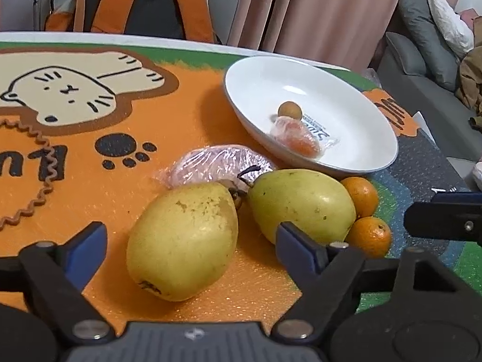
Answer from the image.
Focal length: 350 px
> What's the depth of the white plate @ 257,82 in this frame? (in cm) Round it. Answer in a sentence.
In this image, the depth of the white plate @ 257,82 is roughly 40 cm.
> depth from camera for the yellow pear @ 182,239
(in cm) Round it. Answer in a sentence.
From the lens, the yellow pear @ 182,239 is about 18 cm away.
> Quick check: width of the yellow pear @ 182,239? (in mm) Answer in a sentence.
To fit around the yellow pear @ 182,239, the fingers should spread 57 mm.
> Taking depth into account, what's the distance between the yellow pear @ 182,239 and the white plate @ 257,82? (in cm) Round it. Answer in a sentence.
Taking depth into account, the yellow pear @ 182,239 and the white plate @ 257,82 are 27 cm apart.
